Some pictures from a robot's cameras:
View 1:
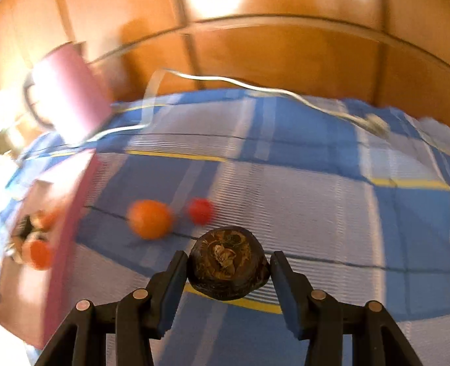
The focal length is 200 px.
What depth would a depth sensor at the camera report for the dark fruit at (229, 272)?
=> ~9.8 cm
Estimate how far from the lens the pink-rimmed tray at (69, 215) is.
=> ~18.9 cm
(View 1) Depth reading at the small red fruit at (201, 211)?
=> ~17.6 cm
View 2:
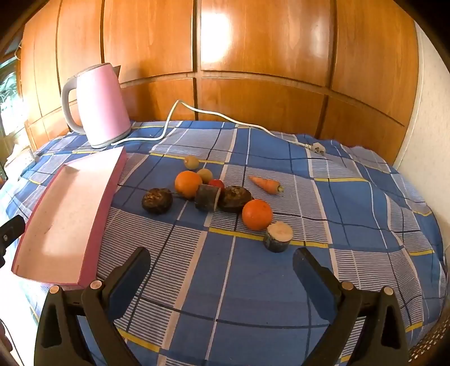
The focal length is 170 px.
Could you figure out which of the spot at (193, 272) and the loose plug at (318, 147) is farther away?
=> the loose plug at (318, 147)
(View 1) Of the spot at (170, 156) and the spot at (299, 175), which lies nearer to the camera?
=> the spot at (299, 175)
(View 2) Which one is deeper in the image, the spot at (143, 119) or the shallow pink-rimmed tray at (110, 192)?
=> the spot at (143, 119)
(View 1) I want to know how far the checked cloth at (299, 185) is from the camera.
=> ~20.2 cm
